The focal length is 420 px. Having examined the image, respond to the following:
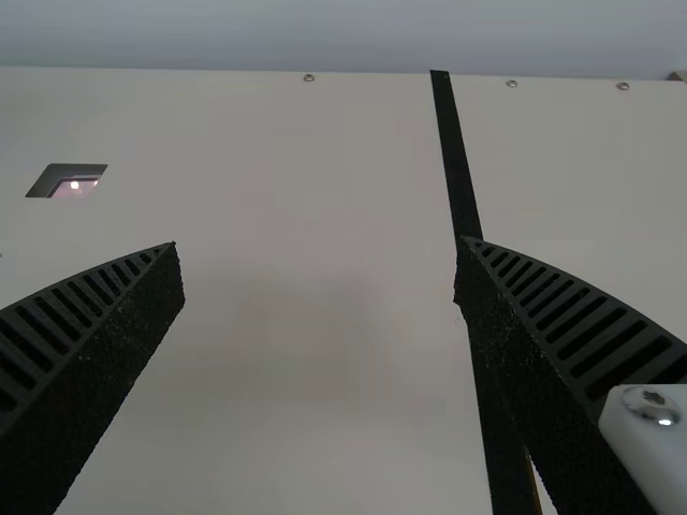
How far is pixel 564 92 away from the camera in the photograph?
0.505 metres

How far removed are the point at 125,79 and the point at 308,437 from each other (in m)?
0.511

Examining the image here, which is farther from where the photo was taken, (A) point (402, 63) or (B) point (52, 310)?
(A) point (402, 63)

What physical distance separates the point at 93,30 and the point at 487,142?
21.18 inches

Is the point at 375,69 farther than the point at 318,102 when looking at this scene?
Yes

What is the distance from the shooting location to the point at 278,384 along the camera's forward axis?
28.2 cm

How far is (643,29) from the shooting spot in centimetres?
53.5

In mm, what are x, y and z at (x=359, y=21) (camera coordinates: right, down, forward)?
(19, -306, 545)

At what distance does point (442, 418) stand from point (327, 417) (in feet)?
0.240

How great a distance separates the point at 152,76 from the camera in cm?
54.2

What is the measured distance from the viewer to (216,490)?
0.242 meters

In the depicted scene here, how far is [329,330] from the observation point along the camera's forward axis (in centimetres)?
30.7

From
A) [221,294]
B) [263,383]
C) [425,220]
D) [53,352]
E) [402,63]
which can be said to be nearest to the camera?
[53,352]

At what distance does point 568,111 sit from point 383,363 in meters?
0.385

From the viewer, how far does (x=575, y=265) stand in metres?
0.344

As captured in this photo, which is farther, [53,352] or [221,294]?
[221,294]

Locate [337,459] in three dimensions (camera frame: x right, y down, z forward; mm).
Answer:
(-4, 122, 252)

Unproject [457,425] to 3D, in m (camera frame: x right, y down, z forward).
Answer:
(0.072, 0.106, 0.265)

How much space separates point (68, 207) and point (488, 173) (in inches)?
15.86

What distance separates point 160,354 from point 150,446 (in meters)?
0.062

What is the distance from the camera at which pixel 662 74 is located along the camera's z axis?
574 mm

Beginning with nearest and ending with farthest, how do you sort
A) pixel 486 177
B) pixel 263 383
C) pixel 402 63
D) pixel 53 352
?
pixel 53 352
pixel 263 383
pixel 486 177
pixel 402 63

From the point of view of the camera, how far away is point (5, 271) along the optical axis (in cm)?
34.3
